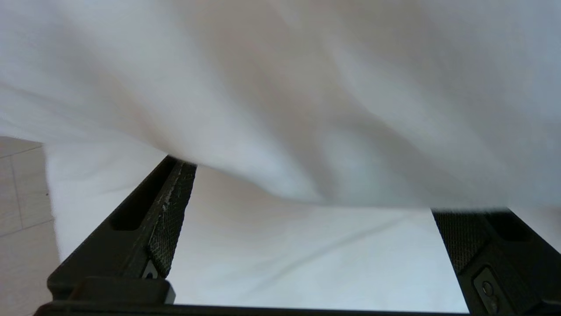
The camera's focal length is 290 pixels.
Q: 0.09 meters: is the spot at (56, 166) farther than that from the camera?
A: yep
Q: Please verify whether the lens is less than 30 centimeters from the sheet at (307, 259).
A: yep
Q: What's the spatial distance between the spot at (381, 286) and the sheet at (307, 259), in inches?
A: ~2.1 inches
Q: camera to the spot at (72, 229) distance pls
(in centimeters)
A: ~18.6 centimeters
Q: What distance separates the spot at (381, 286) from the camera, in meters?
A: ~0.185 meters
